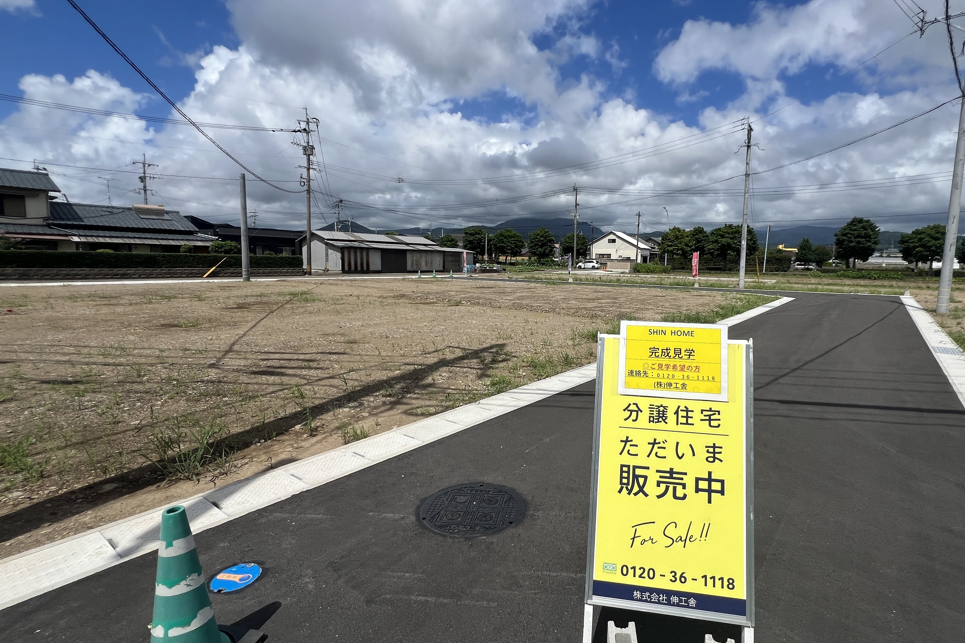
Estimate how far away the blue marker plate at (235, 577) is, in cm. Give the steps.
Opposite edges: (209, 586), (262, 568)
Real span ≈ 33.8 cm
Span in the image = √((262 − 209)² + (586 − 568)²) = 56 px
Focal length ≈ 490 px
Depth = focal length × real span / span in the image = 490 × 33.8 / 56 = 295.8 cm
